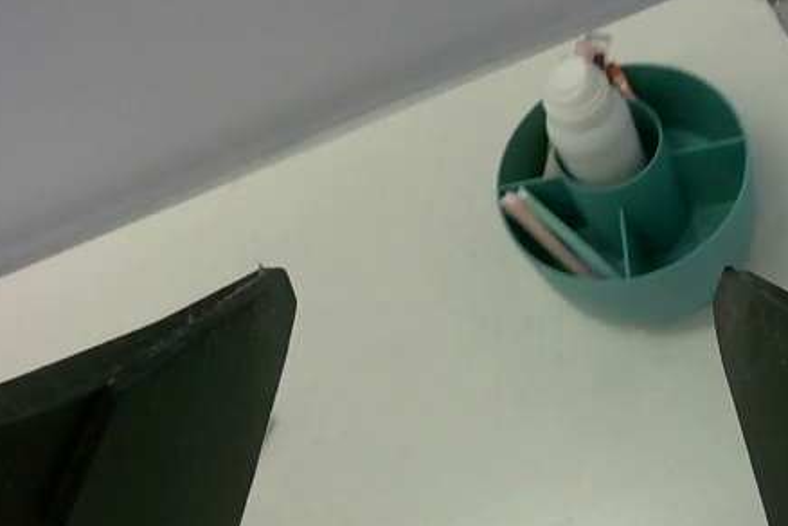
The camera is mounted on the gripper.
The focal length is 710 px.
Keeping the flat palette where it is, which way must the teal tub at pixel column 668, row 287 be moved to reach it, right or left?
=> left
Is the white bottle too wide to fit in the gripper, which opens to 60 mm? True or false?
=> false
Take the white bottle as the reference point: in the frame, is the flat palette up or down from it?
=> down
Measured from the teal tub at pixel column 668, row 287, is the white bottle up or down in the camera frame?
=> up
